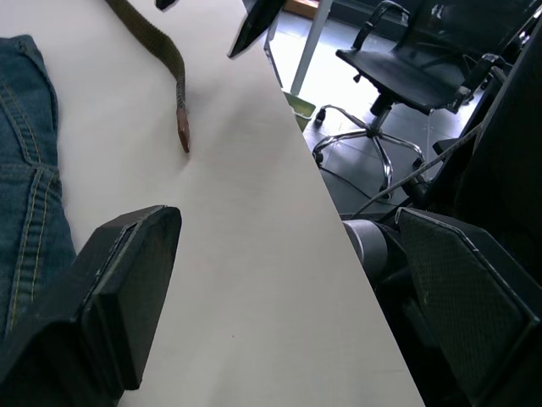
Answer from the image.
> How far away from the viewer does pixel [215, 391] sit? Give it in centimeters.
14.2 centimeters
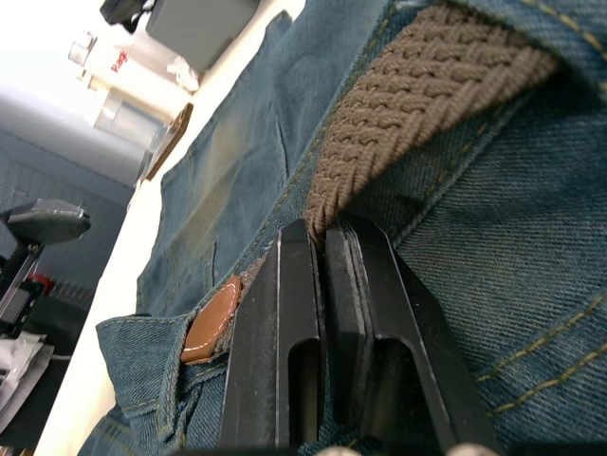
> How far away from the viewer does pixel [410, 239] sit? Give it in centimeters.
9.2 centimeters
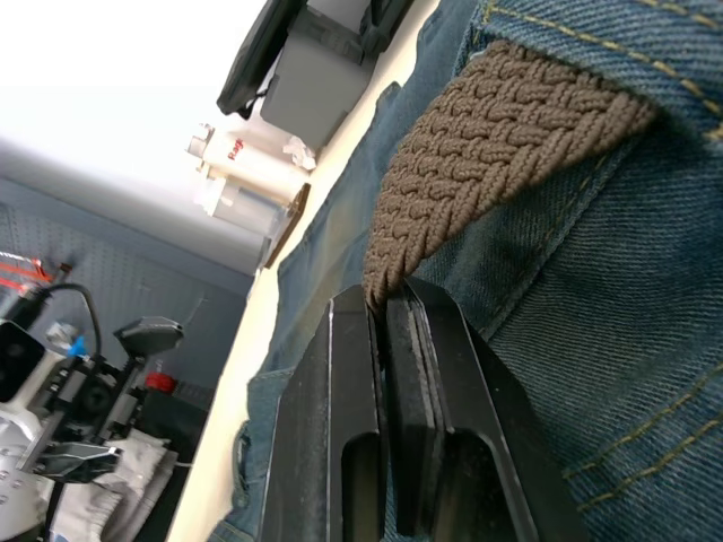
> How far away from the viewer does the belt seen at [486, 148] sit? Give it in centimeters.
7.1 centimeters
